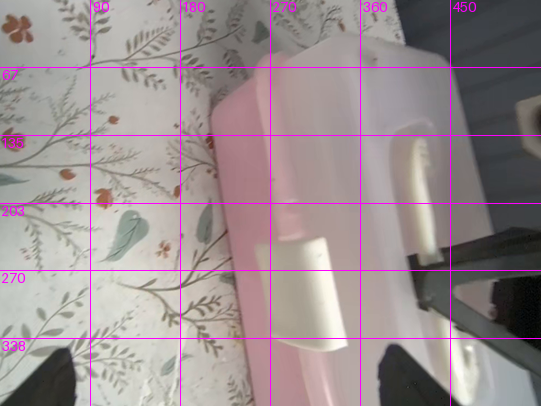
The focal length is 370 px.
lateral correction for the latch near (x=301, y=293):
right
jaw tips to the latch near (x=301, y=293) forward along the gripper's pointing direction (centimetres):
8
